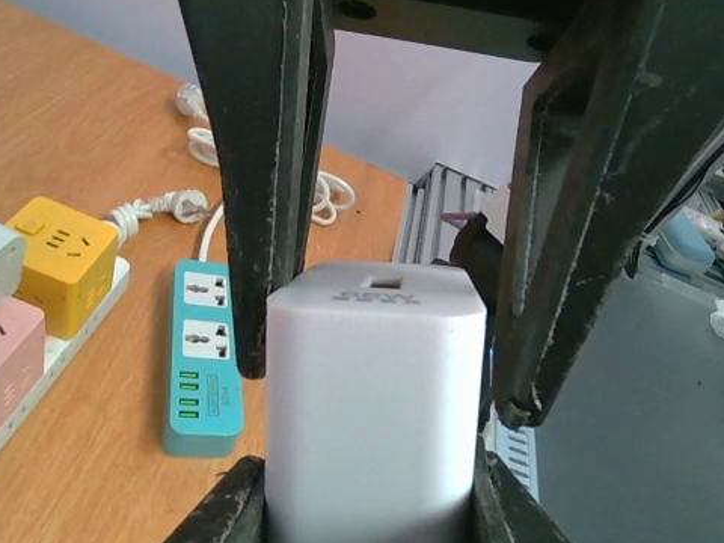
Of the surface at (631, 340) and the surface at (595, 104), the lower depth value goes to the surface at (595, 104).
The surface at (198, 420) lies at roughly three hundred eighty-six millimetres from the camera.
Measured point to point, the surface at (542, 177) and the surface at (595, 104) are thirty millimetres apart.
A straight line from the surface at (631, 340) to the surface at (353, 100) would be four hundred fifty millimetres long.
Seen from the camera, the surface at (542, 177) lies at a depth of one hundred eleven millimetres.
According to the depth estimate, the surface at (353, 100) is seven hundred sixty-one millimetres from the camera.
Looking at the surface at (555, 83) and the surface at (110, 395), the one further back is the surface at (110, 395).
